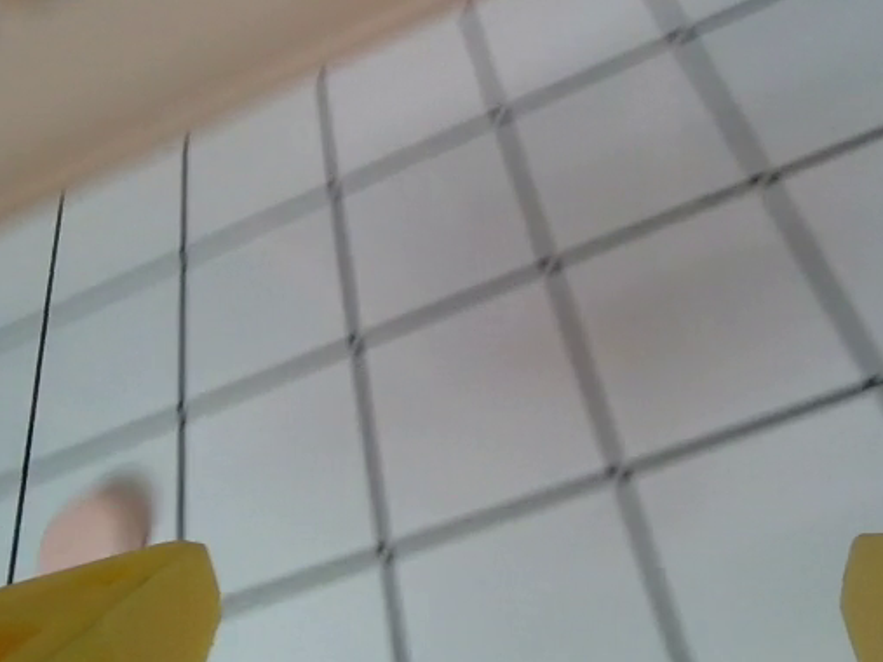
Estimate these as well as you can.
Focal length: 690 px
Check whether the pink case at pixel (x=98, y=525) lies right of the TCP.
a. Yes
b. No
b
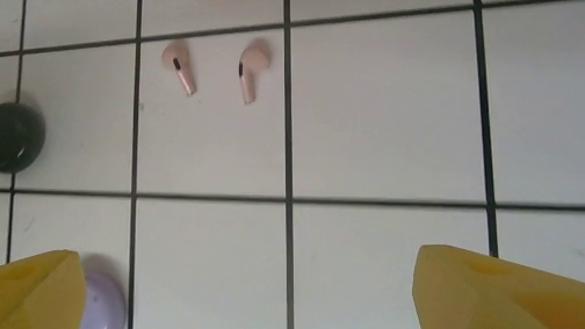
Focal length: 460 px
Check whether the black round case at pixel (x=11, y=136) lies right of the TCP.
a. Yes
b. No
b
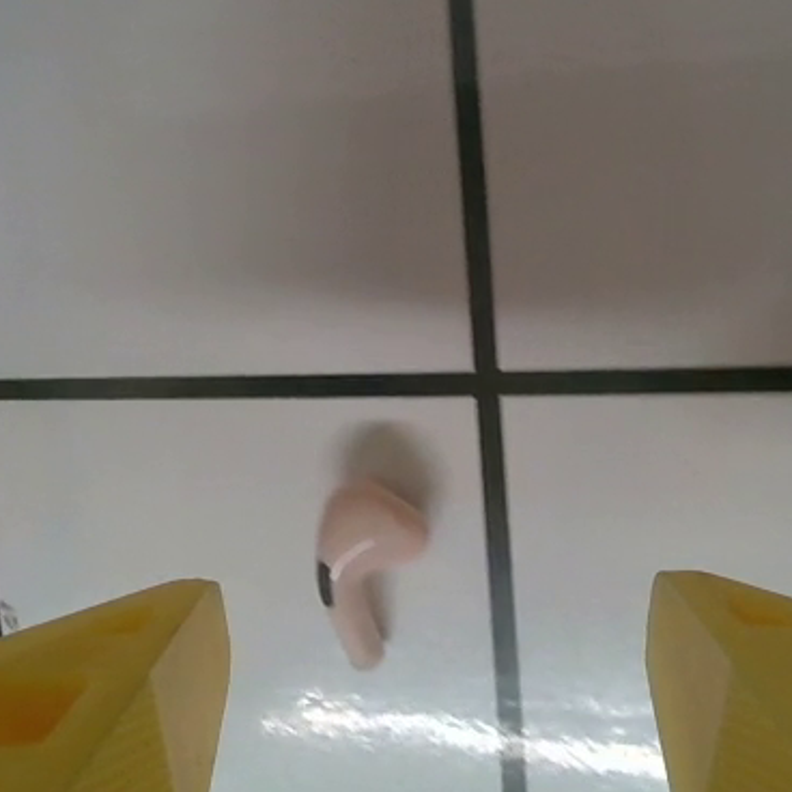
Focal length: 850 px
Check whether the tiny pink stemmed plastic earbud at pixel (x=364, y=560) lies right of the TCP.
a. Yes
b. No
b
